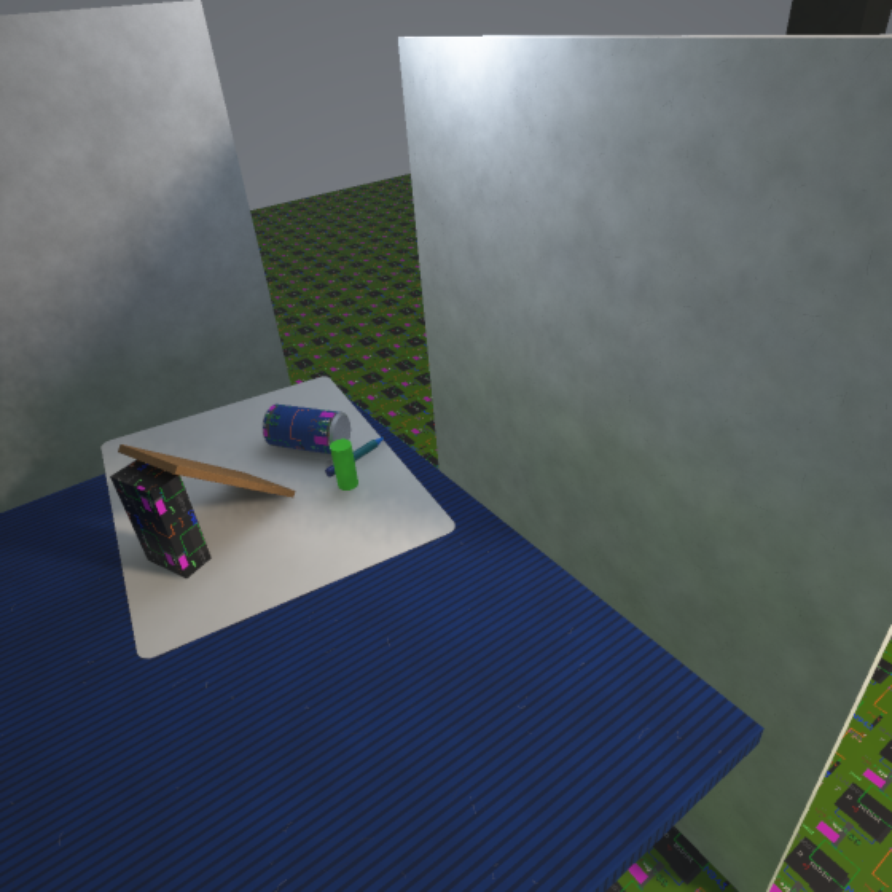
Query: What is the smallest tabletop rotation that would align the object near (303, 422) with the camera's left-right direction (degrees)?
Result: 19
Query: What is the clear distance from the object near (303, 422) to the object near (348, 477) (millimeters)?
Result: 46
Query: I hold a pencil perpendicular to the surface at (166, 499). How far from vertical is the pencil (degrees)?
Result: 90
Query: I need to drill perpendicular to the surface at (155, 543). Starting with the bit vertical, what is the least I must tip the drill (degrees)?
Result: 90
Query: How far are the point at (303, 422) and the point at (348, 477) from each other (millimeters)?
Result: 124
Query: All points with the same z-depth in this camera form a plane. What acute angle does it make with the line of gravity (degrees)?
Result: 35
